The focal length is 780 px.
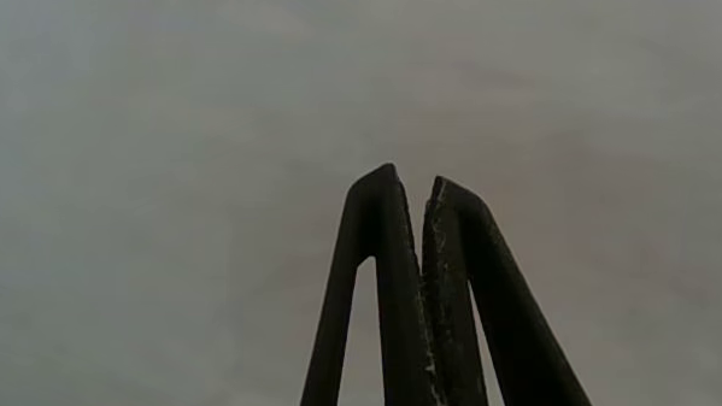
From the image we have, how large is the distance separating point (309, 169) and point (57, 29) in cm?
5.7

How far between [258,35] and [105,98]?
0.033m

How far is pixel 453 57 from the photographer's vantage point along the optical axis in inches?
6.16

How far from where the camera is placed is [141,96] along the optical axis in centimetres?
15.3

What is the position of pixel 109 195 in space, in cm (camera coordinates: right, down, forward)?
(-5.2, -0.1, 16.0)

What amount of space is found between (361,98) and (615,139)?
54 mm

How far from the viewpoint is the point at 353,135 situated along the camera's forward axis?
15.9 cm

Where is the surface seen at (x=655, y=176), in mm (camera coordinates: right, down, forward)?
(64, -6, 169)

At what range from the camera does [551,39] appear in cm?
15.6

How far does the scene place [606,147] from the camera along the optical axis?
164 millimetres

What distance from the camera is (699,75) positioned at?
15.9 centimetres

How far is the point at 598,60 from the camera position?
0.516 feet

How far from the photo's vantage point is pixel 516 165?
168 millimetres

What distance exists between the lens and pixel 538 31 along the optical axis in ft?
0.511

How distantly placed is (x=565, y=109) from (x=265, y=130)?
61 millimetres

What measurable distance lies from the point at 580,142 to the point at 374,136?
43 mm

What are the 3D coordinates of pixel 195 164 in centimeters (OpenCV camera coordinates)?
(-3.3, -0.8, 15.7)

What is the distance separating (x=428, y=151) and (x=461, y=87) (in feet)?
0.052
